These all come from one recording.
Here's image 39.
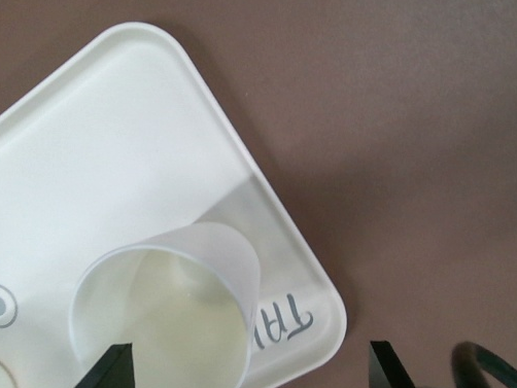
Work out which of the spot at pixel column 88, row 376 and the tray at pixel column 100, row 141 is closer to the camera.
The spot at pixel column 88, row 376

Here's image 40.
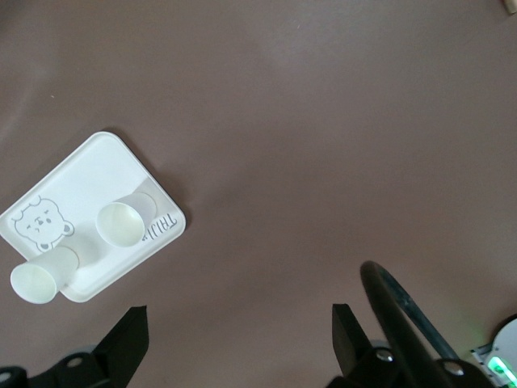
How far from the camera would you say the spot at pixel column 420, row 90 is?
47.0 cm

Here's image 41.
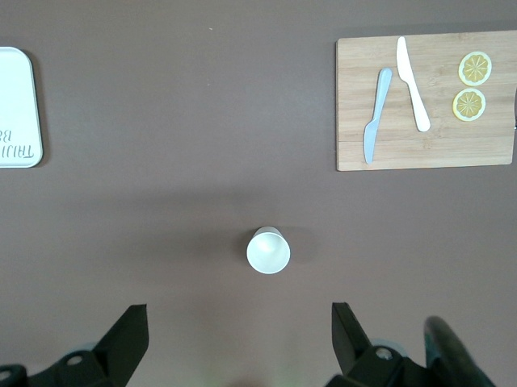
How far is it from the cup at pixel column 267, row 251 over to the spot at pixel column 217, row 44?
39.0 cm

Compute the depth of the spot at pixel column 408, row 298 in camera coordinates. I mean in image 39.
22.7 cm

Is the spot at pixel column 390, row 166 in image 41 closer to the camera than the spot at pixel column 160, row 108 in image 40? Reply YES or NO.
NO

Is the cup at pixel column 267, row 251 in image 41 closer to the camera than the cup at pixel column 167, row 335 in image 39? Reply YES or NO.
NO

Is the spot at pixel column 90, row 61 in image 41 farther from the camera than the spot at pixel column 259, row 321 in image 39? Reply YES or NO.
YES

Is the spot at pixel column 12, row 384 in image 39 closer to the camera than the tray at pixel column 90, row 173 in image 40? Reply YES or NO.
YES

